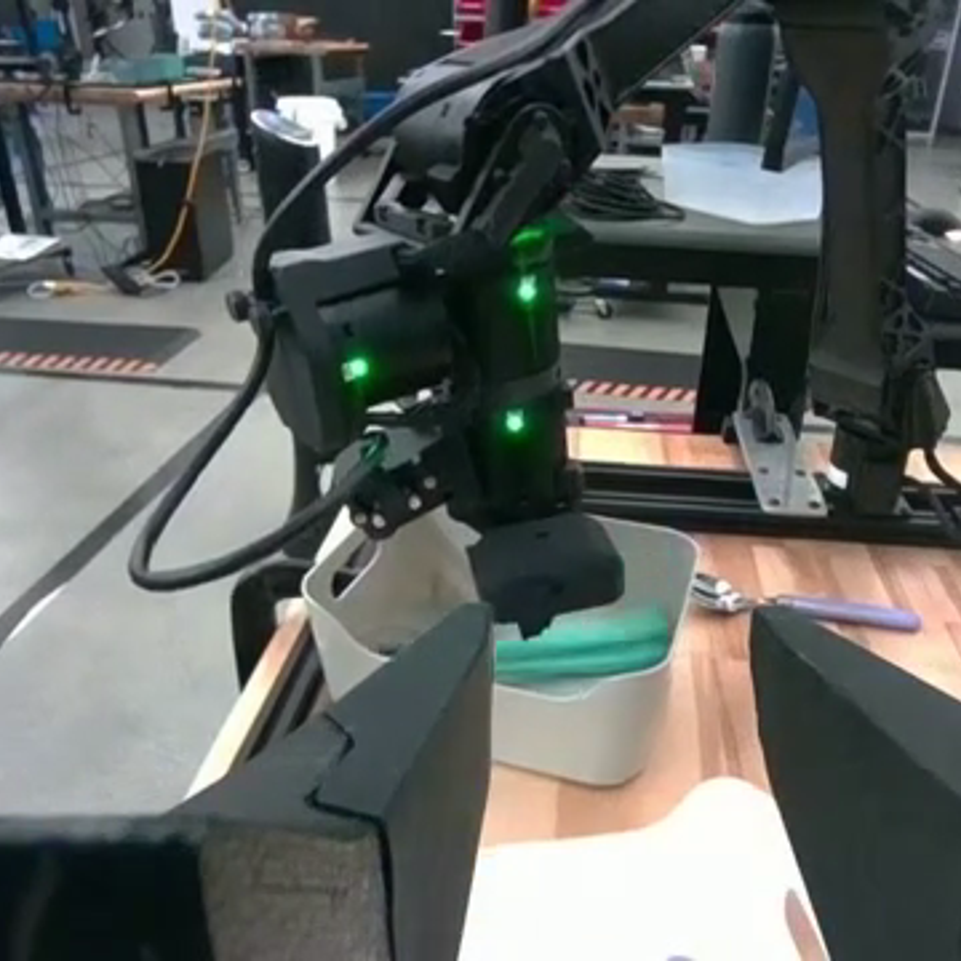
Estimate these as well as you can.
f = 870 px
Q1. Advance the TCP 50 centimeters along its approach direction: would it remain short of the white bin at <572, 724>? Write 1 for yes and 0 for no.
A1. 0

